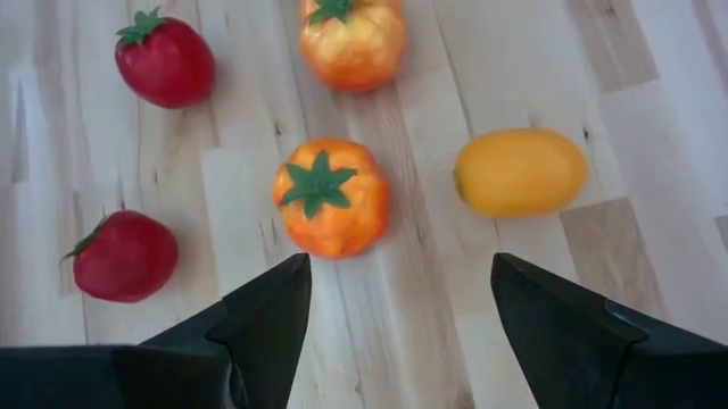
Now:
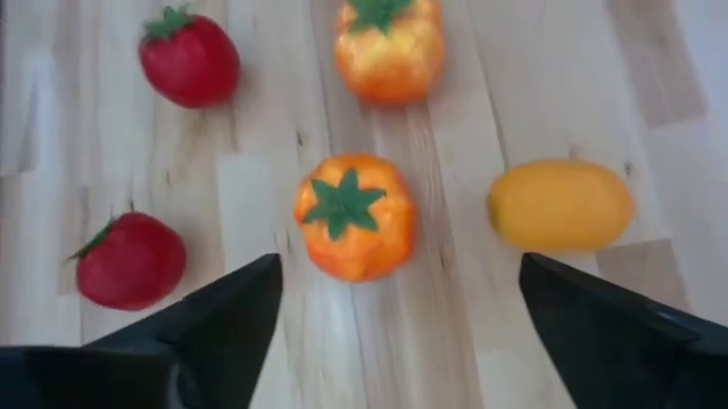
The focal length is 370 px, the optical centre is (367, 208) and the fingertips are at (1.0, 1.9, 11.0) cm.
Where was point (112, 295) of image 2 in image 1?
[109, 289]
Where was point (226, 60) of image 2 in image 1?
[201, 59]
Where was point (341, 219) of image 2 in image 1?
[316, 200]
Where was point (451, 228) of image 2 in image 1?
[425, 203]
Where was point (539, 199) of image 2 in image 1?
[499, 167]
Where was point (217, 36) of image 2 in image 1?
[189, 37]
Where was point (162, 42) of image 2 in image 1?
[136, 46]
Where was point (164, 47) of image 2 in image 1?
[138, 50]
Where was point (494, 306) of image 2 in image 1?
[469, 273]
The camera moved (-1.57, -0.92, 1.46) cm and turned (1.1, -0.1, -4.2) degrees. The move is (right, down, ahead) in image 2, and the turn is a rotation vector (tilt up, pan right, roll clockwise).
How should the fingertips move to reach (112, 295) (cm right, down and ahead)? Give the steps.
Match in image 1: (109, 289)
Lens distortion: small
Without the rotation = (109, 289) rotated by (-1.1, 0.1, 4.2) degrees = (103, 277)
Disparity in y = 277 - 295 = -18 px
Pixels from centre = 277 - 208 = 69 px
Depth = (focal length * move down - pixels from centre * move ahead) / disparity = (370 * (-0.92) - 69 * 1.46) / (-18) = (-340.4 - 100.74) / (-18) = -441.14 / (-18) = 24.5 cm
Right of the camera: about -17.2 cm
Down from the camera: about 5.9 cm
Offset = (right, down, depth) - fingertips = (-17.2, 5.9, 24.5) - (1.0, 1.9, 11.0) = (-18.2, 4.0, 13.5) cm
Between the fingers? no
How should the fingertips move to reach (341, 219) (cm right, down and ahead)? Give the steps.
Match in image 1: (316, 200)
Lens distortion: small
Without the rotation = (316, 200) rotated by (-1.1, 0.1, 4.2) degrees = (317, 203)
Disparity in x = 317 - 341 = -24 px
Pixels from centre = 317 - 367 = -50 px
Depth = (focal length * move right - pixels from centre * move ahead) / disparity = (370 * (-1.57) - (-50) * 1.46) / (-24) = (-580.9 - (-73)) / (-24) = -507.9 / (-24) = 21.2 cm
Right of the camera = (x - centre x) * depth / focal length = (341 - 367) * 21.2 / 370 = -1.5 cm
Down from the camera = (y - centre y) * depth / focal length = (219 - 208) * 21.2 / 370 = 0.6 cm
Offset = (right, down, depth) - fingertips = (-1.5, 0.6, 21.2) - (1.0, 1.9, 11.0) = (-2.5, -1.3, 10.2) cm
Between the fingers? no
